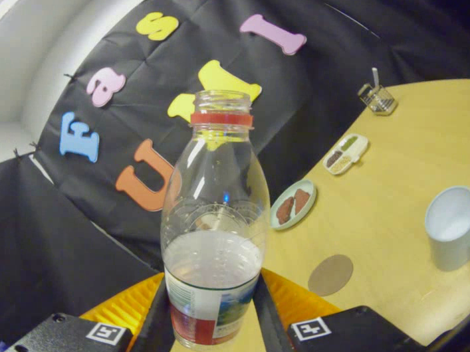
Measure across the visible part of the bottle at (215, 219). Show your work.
Physical span ≈ 5.1 cm
Edge pixels: (162, 217), (269, 223)
Apparent span = sqrt((269 - 162)^2 + (223 - 217)^2) = 107 px
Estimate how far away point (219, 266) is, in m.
0.09
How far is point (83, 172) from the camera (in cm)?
111.7
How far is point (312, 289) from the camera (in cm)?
32.4
